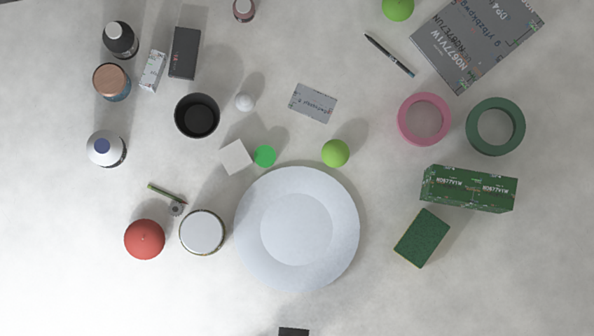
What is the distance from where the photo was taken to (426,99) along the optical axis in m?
3.511

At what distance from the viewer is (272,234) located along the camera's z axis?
11.584ft

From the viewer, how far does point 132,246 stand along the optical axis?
346.3 centimetres

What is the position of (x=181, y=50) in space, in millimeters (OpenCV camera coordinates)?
(-228, -231, 3519)

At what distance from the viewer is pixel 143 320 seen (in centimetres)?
352.3

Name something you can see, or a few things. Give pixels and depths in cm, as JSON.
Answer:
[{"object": "jar", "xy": [202, 232], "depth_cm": 342.1}, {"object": "sponge", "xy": [421, 238], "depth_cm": 349.7}]

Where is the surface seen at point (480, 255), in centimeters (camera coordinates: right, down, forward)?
(36.3, 17.2, 353.6)

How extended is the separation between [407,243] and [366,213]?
4.16 inches

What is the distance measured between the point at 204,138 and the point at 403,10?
1.526 ft

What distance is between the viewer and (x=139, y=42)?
355.3 cm

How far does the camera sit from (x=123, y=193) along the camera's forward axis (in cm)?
353.7

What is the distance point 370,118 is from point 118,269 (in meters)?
0.580

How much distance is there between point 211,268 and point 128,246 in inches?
6.87

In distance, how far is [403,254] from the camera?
3495 millimetres

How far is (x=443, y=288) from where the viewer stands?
3.531m
